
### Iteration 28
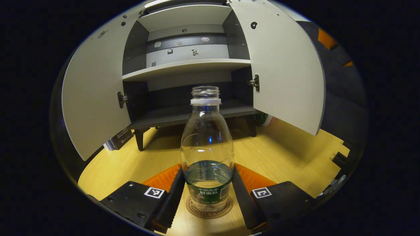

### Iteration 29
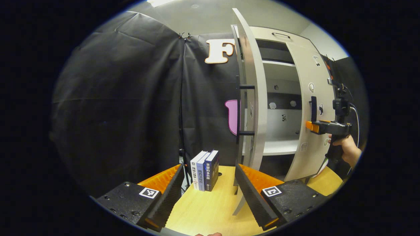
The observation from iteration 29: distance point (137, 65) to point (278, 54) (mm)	828

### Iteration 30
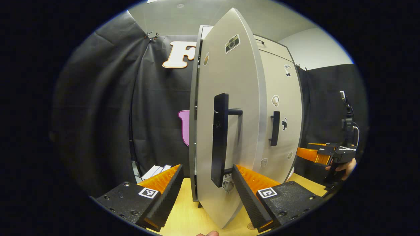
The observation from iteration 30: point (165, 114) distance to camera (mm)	632

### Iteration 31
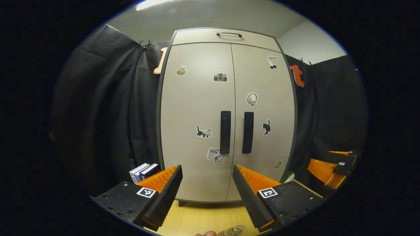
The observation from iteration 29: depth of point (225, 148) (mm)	770
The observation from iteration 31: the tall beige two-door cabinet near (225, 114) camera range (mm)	318
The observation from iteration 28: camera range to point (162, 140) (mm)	418
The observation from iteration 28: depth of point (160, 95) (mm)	505
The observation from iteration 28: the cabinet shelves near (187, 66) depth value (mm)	294
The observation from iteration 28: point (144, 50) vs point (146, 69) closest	point (146, 69)
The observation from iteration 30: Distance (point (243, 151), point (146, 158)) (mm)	697
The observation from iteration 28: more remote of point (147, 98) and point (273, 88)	point (147, 98)
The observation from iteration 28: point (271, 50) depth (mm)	193
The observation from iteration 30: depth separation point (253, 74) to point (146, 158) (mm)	463
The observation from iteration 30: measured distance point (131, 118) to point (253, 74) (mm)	663
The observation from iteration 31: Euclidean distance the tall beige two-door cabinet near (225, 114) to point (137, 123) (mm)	648
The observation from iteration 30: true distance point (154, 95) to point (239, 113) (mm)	628
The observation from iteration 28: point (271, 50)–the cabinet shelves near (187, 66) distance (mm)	256
